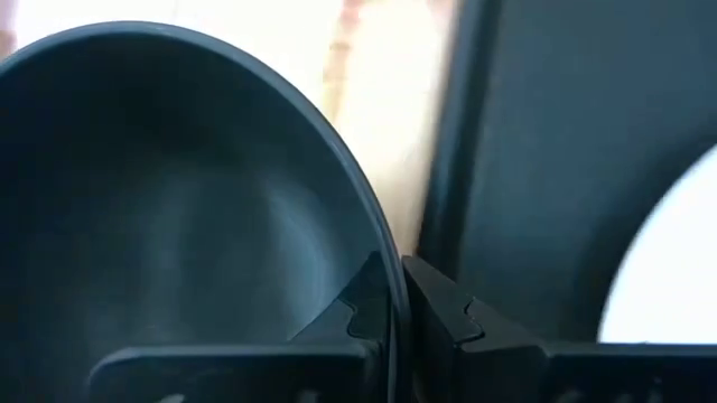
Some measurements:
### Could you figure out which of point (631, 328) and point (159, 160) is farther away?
point (631, 328)

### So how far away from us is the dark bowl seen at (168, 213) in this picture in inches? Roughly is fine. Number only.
6

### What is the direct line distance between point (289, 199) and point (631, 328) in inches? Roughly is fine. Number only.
8

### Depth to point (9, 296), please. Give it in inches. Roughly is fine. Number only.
5

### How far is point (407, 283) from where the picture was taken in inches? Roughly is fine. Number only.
3

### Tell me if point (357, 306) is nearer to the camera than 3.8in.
Yep

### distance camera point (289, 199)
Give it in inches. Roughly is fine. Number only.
5

